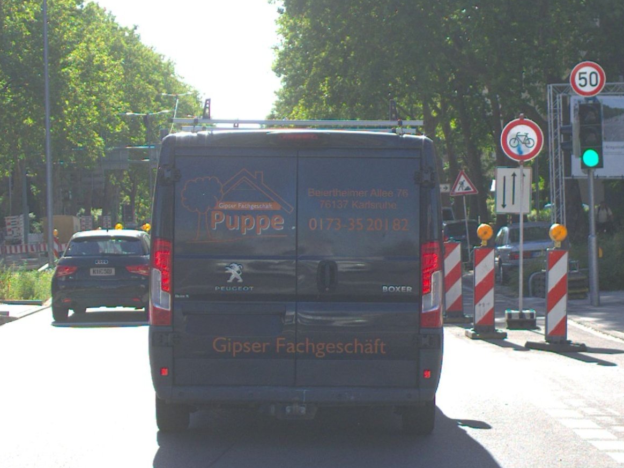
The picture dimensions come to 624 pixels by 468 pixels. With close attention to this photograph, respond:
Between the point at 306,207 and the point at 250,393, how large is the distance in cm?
128

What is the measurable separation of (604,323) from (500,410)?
11599mm

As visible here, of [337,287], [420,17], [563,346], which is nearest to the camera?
[337,287]

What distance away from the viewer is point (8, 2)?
76382 mm

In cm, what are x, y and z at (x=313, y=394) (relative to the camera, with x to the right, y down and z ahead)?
(1, 106, 1217)

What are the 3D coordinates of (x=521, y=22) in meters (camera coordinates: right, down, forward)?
(5.65, -5.68, 49.77)

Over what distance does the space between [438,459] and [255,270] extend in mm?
1813

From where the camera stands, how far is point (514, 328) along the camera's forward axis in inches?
1013

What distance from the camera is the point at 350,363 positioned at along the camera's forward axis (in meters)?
12.2

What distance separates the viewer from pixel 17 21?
76.0 meters

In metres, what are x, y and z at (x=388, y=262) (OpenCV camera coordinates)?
(0.51, 0.19, 12.13)

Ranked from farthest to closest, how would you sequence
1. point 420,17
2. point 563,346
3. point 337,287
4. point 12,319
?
point 420,17 > point 12,319 > point 563,346 > point 337,287

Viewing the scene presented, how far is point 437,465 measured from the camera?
465 inches

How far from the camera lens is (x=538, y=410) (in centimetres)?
1543

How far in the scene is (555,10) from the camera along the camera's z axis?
5415 centimetres

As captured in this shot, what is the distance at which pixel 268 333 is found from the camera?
12166 millimetres

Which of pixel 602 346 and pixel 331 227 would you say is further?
pixel 602 346

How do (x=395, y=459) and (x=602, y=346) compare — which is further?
(x=602, y=346)

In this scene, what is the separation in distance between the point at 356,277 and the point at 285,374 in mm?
800

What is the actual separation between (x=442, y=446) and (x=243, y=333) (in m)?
1.73

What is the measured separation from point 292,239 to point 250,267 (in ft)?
1.10

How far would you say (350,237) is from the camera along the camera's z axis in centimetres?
1209

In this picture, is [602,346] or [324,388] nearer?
[324,388]
